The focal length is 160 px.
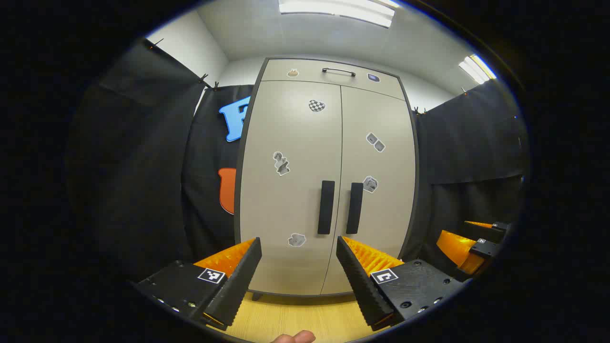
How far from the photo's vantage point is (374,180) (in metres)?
0.373

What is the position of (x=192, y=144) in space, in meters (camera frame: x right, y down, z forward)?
(-0.683, -0.203, 0.738)

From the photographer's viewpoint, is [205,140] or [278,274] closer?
[278,274]

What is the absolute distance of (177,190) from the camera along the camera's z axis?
0.629 meters

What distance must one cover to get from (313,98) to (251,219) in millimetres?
405

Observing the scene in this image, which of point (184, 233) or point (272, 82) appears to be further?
point (184, 233)

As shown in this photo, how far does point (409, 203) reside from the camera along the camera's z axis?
1.223 feet

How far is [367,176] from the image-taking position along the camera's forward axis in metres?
0.373

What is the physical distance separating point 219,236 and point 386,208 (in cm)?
89.3

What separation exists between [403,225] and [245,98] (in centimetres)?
113.0

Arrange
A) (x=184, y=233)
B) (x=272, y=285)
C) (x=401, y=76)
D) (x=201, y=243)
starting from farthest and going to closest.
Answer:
(x=401, y=76), (x=201, y=243), (x=184, y=233), (x=272, y=285)

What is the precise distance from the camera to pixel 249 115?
36.7cm

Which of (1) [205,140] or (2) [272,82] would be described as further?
(1) [205,140]

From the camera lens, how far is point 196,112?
750 millimetres

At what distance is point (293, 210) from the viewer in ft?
1.188

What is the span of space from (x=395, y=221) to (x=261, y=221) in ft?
1.228

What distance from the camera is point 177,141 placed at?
621mm

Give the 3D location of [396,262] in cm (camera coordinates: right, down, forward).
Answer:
(6.8, 7.5, 7.9)

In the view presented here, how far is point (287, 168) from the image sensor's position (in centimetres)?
36.6

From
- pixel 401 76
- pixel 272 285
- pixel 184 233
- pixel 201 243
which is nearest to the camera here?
pixel 272 285

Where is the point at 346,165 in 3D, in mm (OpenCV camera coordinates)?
(106, -23, 373)

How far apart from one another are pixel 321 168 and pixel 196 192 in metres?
0.785

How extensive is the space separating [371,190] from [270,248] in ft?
1.044
